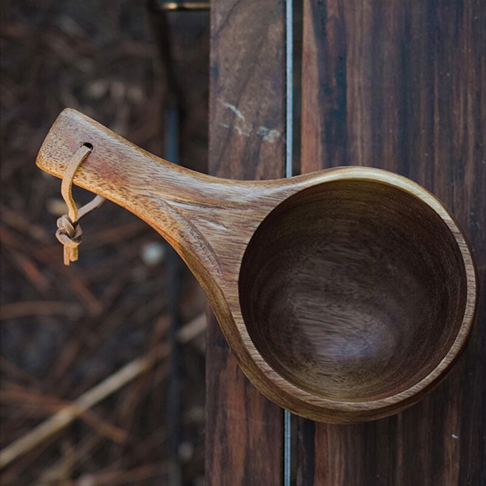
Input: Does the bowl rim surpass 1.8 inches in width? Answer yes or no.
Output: yes
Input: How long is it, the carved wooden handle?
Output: about 3.2 inches
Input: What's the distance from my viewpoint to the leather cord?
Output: about 12.9 inches
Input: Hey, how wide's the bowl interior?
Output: about 3.4 inches
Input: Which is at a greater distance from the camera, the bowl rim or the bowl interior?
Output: the bowl interior
